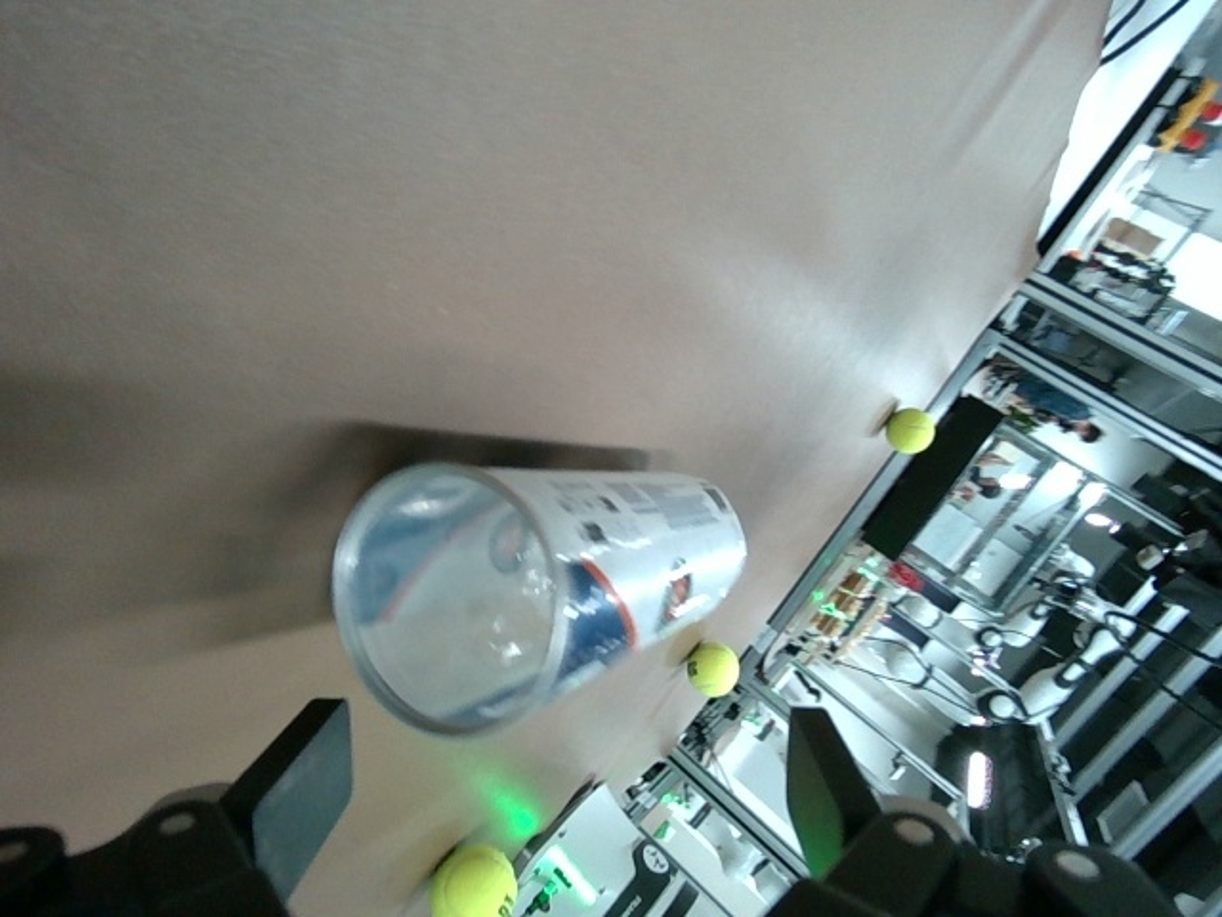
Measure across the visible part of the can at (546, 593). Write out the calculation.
Real span: about 7.8 cm
Opposite edges: (482, 468), (591, 679)
Apparent span = sqrt((591 - 482)^2 + (679 - 468)^2) = 237 px
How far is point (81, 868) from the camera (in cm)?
10.1
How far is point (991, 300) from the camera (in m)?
1.165
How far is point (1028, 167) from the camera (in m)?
0.726
